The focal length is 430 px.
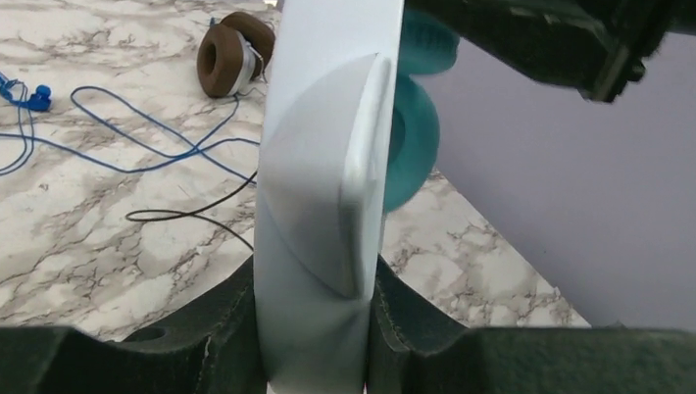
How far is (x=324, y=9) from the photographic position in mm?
93

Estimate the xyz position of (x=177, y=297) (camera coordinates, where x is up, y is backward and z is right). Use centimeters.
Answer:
(-7.9, -32.9, -13.4)

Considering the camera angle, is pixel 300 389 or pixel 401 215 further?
pixel 401 215

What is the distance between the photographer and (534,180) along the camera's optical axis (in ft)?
1.895

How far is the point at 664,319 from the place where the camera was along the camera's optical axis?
524 mm

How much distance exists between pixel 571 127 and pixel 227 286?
53.8 cm

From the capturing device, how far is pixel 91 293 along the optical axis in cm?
30.1

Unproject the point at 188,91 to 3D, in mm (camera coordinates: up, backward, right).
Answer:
(124, -495, -188)

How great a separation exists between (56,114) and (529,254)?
59.7 cm

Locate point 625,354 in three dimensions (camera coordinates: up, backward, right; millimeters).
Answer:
(-12, -33, 22)

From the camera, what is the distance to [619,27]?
0.127 meters

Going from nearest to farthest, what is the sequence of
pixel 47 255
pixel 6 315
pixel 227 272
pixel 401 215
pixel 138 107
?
pixel 6 315
pixel 47 255
pixel 227 272
pixel 138 107
pixel 401 215

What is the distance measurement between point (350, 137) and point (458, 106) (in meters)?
0.570

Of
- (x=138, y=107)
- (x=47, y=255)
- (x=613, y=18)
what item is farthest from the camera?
(x=138, y=107)

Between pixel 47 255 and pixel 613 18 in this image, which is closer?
pixel 613 18

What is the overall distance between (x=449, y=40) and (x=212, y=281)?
0.279 metres

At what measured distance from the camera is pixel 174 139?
43.5 cm

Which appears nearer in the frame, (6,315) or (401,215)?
(6,315)

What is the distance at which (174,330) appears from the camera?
7.3 centimetres

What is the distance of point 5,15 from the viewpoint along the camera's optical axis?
1.461ft

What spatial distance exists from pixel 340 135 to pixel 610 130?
0.530 metres

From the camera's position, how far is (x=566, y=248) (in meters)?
0.574

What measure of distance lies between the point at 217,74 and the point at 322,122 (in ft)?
1.435
